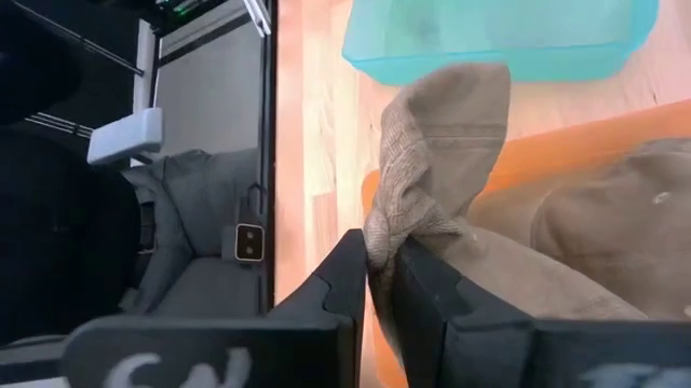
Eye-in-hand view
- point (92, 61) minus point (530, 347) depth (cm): 211.7
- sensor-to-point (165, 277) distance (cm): 73.1
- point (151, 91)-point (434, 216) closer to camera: point (434, 216)
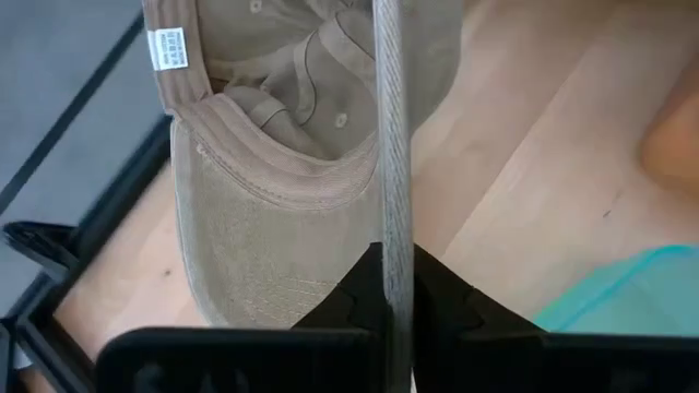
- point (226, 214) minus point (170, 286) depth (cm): -12.1
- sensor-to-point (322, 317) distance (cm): 6.2
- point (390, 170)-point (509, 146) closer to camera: point (390, 170)
